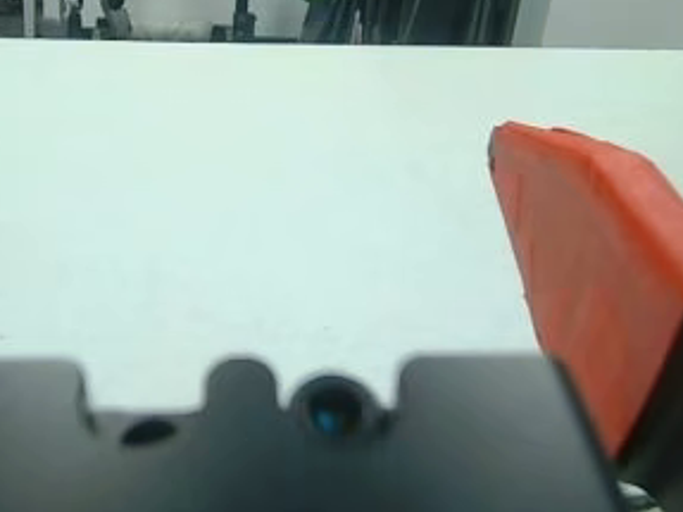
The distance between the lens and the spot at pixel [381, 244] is 14.1 inches.
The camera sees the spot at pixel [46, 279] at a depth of 11.8 inches.
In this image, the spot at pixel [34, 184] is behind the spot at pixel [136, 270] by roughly 3.1 inches.
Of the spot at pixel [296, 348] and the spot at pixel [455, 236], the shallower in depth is the spot at pixel [296, 348].
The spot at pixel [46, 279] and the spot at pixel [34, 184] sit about 4.6 inches from each other.
